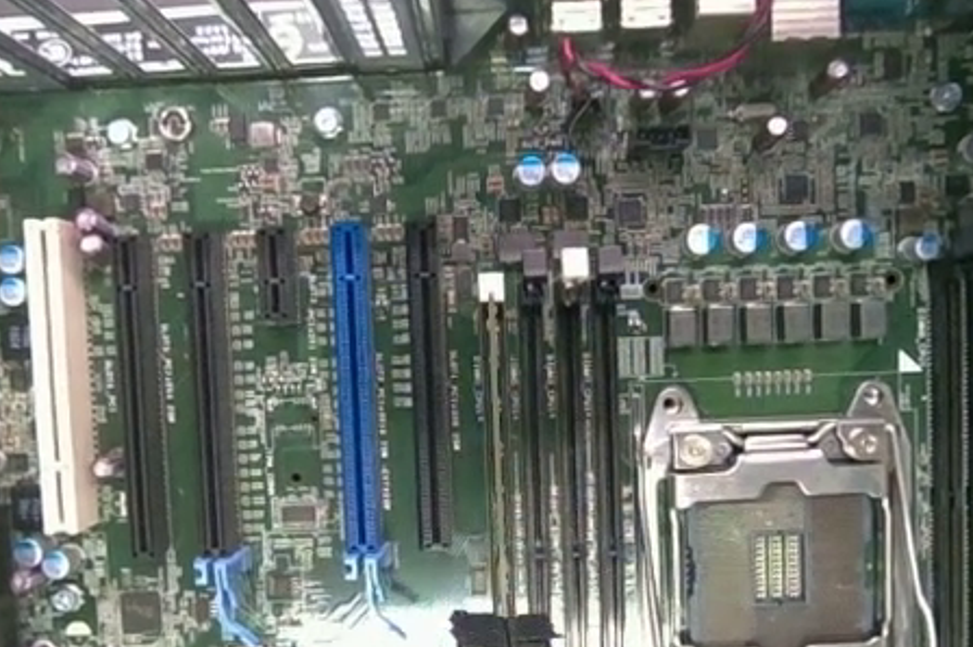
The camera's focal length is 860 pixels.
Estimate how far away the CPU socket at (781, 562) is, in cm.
24.4
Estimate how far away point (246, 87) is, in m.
0.239
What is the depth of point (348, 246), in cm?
23.5
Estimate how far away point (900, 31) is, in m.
0.234
